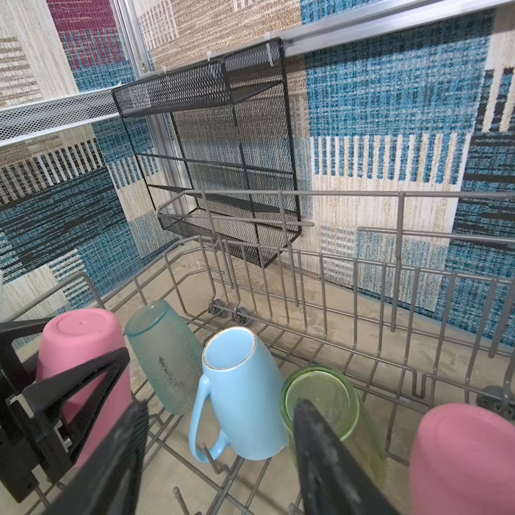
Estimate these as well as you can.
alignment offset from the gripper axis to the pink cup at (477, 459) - 15.4 cm to the right and 9.2 cm down
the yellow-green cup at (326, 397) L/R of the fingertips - right
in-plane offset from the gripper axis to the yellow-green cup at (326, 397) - 8.8 cm to the right and 11.6 cm down
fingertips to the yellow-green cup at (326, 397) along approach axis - 9.9 cm
